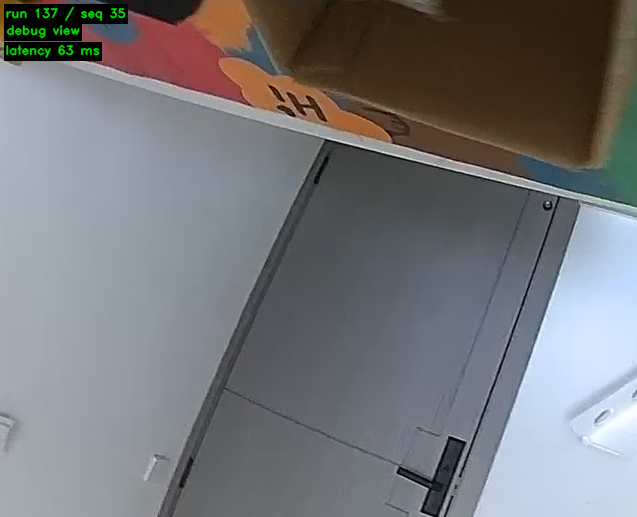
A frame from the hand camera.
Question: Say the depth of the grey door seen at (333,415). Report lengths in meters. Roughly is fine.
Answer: 2.0

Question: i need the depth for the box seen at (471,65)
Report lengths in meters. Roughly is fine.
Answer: 0.3

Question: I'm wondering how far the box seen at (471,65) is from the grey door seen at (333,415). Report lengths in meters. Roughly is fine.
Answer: 1.8

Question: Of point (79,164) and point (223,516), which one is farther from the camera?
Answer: point (223,516)

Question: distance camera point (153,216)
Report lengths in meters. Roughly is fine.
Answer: 1.6

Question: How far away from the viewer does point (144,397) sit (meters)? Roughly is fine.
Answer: 1.8

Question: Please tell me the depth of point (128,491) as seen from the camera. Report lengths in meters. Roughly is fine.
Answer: 1.9

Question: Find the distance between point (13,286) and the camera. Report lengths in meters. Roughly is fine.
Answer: 1.3

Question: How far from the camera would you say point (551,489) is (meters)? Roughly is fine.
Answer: 1.7

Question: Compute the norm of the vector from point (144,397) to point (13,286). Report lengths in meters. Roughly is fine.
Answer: 0.6

